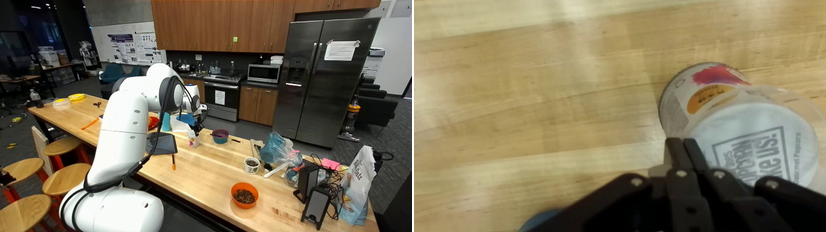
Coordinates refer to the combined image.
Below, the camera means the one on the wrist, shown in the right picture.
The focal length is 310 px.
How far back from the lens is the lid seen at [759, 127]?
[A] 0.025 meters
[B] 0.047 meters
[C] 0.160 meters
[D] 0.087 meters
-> [C] 0.160 meters
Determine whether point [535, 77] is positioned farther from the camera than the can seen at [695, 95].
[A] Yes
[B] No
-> [A] Yes
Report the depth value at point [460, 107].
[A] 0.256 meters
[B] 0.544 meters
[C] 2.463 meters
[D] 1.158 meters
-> [A] 0.256 meters
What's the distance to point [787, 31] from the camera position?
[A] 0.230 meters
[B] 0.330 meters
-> [A] 0.230 meters
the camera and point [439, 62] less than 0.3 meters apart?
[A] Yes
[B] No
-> [A] Yes
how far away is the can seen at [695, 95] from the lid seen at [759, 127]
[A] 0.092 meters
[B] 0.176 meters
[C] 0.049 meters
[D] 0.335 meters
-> [C] 0.049 meters
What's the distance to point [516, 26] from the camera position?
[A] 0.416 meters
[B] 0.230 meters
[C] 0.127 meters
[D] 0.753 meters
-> [B] 0.230 meters
